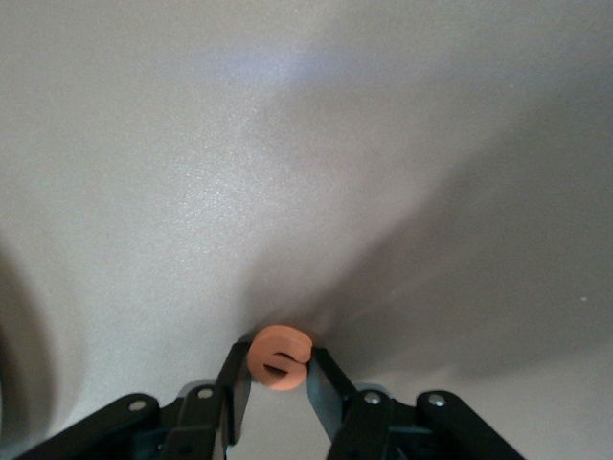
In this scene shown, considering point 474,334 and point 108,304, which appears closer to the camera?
point 474,334

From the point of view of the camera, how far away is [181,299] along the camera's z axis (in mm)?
156

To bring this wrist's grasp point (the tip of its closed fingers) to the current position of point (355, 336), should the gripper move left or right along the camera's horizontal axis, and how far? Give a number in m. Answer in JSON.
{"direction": "right", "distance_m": 0.030}

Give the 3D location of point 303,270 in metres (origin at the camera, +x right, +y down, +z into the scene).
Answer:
(-0.002, 0.015, 0.145)

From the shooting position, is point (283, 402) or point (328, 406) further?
point (283, 402)

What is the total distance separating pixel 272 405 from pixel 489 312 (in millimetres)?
99

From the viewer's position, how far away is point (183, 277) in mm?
154

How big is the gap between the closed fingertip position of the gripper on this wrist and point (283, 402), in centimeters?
1.5

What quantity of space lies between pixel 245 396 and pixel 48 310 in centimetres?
10.0

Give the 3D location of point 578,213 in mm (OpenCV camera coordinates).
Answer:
(92, -6, 125)

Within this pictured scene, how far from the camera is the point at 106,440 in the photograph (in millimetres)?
96

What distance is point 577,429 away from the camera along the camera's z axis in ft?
0.474

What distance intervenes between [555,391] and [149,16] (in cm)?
20.5

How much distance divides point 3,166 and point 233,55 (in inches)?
4.31

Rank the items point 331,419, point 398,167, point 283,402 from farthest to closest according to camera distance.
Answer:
1. point 283,402
2. point 398,167
3. point 331,419

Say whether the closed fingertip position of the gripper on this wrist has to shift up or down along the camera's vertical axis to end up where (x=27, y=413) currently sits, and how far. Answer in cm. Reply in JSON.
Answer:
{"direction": "down", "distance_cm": 3.2}

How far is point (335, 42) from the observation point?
123 millimetres

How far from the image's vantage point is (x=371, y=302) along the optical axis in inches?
5.67

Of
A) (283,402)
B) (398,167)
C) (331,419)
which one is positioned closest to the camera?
(331,419)

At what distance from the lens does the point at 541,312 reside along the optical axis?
13.5 cm

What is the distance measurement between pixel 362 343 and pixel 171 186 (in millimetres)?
98

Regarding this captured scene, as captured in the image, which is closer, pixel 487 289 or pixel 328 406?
pixel 328 406

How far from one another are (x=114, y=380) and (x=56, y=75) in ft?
0.440

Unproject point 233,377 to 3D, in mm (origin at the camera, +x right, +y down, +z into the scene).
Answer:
(-27, 52, 131)

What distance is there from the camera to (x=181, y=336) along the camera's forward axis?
0.528 feet

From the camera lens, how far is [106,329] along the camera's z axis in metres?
0.166

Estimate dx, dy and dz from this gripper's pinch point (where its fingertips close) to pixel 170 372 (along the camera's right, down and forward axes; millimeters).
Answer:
(-52, 4, 3)
